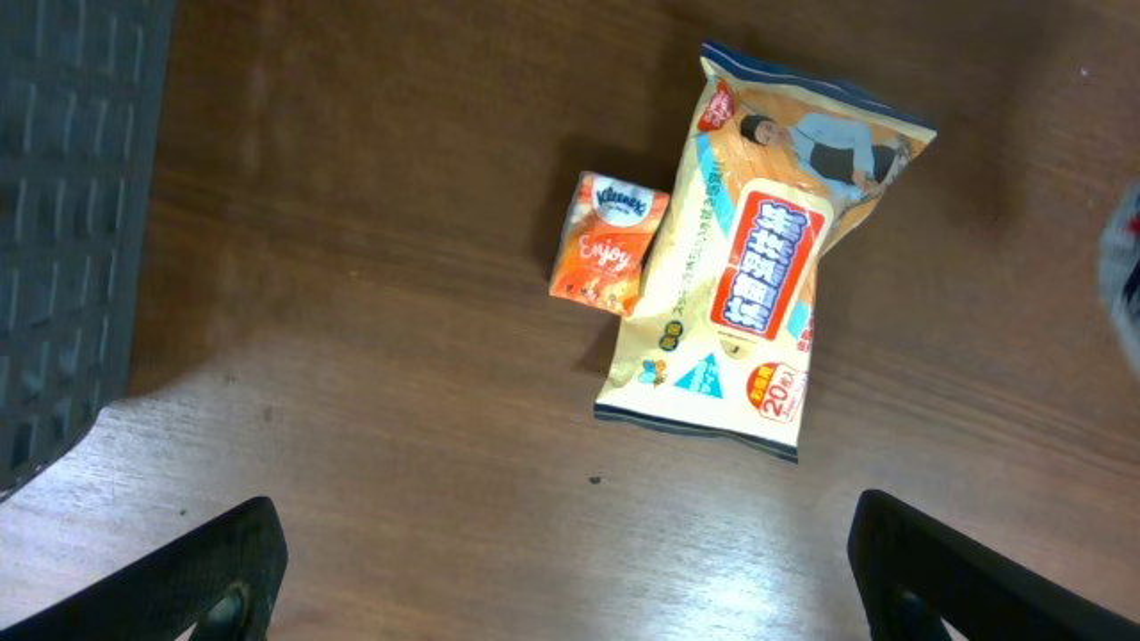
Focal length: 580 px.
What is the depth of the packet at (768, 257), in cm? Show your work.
True span ~ 20.9 cm
Opposite edges: (715, 434), (822, 81)
Apparent span = sqrt((822 - 715)**2 + (434 - 81)**2) = 369 px
Distance from the camera = focal length * true span / apparent span = 580 * 20.9 / 369 = 32.9 cm
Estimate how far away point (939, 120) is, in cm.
35.8
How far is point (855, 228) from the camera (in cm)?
36.8
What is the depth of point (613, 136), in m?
0.35
